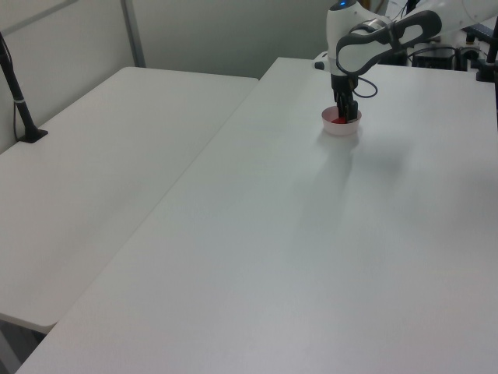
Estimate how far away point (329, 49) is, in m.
1.26
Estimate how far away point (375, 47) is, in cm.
108.0
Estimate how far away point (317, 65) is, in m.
1.31
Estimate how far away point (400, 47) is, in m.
1.05
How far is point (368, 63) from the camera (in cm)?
111.2
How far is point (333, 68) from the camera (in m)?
1.28
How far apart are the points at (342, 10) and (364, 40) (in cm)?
13.1
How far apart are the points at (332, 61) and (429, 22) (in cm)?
31.2
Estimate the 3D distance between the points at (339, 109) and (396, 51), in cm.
37.4
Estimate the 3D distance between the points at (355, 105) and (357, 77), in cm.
7.7
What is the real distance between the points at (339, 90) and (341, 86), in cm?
1.5
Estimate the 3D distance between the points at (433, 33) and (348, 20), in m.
0.24
